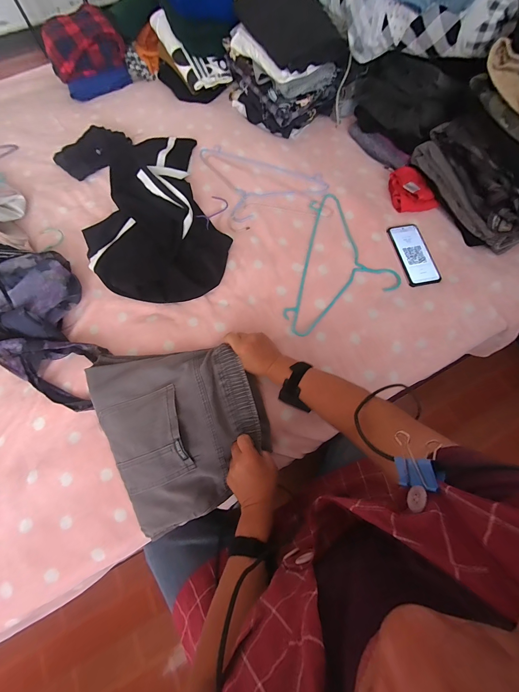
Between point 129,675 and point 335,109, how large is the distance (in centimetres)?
180.0

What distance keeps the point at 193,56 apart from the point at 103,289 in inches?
30.46

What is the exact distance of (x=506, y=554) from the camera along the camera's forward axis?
0.175 m

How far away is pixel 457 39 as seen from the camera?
55.9 centimetres

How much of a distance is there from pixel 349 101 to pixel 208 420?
96.8cm

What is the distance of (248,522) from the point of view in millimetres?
426

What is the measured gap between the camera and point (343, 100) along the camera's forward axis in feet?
2.702

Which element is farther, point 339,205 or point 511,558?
point 339,205

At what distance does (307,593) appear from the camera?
0.816 ft

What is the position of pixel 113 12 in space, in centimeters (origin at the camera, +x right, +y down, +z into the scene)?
(-47.4, -108.0, 91.2)

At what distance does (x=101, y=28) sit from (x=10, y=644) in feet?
6.321

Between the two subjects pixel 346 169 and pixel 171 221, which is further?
pixel 346 169

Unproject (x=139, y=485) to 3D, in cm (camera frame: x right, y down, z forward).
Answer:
(-20.8, 24.3, 49.0)

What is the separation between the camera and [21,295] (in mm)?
614

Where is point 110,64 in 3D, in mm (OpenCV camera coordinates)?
(-496, -937, 939)

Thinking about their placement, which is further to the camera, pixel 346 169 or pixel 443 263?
pixel 346 169

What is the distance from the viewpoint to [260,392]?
56.9cm

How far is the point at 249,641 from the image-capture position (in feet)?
0.801

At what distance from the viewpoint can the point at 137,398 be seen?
0.513 metres

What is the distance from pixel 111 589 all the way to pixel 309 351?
1.004 m

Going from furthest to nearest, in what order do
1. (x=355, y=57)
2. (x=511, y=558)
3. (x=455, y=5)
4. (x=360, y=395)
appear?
(x=355, y=57)
(x=455, y=5)
(x=360, y=395)
(x=511, y=558)

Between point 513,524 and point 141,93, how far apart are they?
53.72 inches

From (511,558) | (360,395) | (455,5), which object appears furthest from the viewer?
(455,5)
